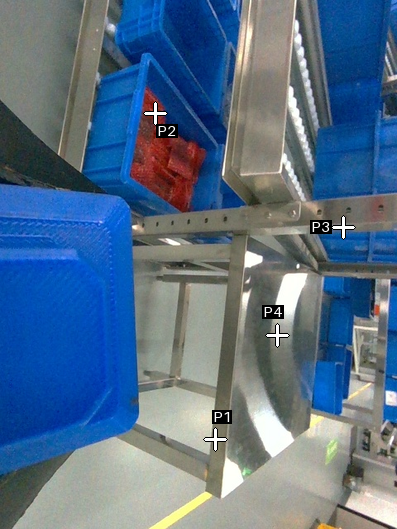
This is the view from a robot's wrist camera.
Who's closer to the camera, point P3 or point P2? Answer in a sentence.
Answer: Depth-wise, of point P3 and point P2, the nearer is point P3.
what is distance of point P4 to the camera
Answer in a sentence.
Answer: The distance between the lens and point P4 is 89.5 cm.
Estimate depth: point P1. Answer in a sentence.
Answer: From where the picture was taken, point P1 is about 68.6 cm away.
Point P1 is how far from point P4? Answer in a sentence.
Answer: The real-world distance between point P4 and point P1 is approximately 32.7 cm.
